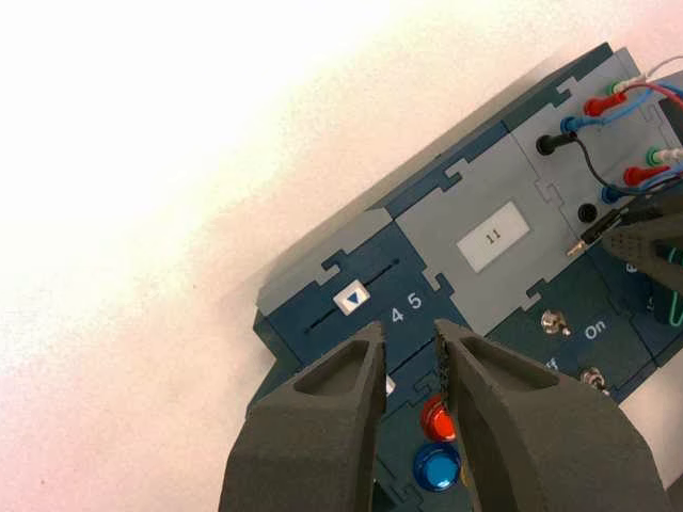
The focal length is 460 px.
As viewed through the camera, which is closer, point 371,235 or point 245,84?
point 371,235

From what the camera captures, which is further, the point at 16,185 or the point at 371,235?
the point at 16,185

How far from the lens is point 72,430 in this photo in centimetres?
35.8

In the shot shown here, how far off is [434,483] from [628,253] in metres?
0.193

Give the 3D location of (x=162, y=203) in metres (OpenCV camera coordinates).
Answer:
(-0.134, -0.040, 0.360)

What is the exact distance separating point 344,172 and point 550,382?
308 millimetres

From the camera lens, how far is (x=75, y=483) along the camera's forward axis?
36.0 centimetres

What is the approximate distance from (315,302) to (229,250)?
11.1 centimetres

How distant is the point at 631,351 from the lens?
0.322 metres

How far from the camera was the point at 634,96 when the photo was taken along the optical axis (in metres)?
0.308

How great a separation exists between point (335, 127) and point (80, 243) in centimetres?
21.0

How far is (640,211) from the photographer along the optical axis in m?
0.288

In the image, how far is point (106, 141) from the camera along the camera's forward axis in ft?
1.158

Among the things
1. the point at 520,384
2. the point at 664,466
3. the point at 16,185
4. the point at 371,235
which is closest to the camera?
the point at 520,384

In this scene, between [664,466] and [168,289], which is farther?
[664,466]

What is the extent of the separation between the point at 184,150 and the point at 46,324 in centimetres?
16.2

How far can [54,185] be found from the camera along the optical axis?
0.350 metres

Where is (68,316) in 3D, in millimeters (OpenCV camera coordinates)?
(-199, 44, 355)

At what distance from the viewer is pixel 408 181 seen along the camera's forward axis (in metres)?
0.329

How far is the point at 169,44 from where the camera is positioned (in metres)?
0.356

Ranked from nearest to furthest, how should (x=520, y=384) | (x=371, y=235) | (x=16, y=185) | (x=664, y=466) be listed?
1. (x=520, y=384)
2. (x=371, y=235)
3. (x=16, y=185)
4. (x=664, y=466)

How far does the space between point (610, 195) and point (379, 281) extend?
0.586ft

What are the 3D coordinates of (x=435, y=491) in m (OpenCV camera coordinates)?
(0.063, 0.156, 0.300)
